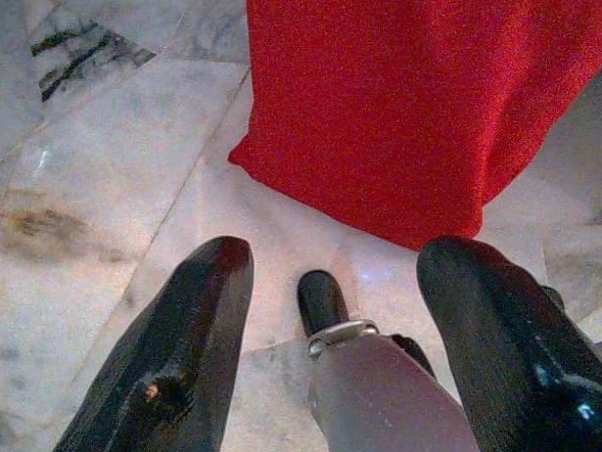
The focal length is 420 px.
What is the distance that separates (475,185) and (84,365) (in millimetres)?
641

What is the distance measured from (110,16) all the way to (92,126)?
7.46 inches

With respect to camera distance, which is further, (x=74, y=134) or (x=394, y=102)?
(x=74, y=134)

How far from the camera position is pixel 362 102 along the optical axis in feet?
1.35

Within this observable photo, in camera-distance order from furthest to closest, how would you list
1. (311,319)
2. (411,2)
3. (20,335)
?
(20,335), (311,319), (411,2)

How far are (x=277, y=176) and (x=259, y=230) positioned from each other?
4.01 inches

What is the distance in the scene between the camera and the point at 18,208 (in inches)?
26.99

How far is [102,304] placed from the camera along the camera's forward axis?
666 mm

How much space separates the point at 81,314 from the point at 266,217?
1.113 ft

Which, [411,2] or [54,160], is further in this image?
[54,160]

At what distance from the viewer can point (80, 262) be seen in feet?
2.21

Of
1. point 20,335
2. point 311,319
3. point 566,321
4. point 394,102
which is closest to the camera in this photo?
point 566,321

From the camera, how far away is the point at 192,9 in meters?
0.68

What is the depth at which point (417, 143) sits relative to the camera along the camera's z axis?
1.354ft

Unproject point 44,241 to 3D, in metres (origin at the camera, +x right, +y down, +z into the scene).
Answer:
(-0.422, 0.026, 0.679)

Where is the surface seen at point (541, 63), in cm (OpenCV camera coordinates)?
(19.8, -13.4, 32.9)

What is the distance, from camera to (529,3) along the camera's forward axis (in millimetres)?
297

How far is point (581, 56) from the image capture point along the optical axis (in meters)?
0.32

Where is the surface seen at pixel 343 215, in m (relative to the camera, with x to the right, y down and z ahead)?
(0.063, -0.016, 0.595)

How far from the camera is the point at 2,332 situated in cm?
67.5

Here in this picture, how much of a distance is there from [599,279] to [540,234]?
113 mm

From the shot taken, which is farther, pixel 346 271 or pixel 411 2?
pixel 346 271

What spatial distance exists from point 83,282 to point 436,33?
62.8 centimetres
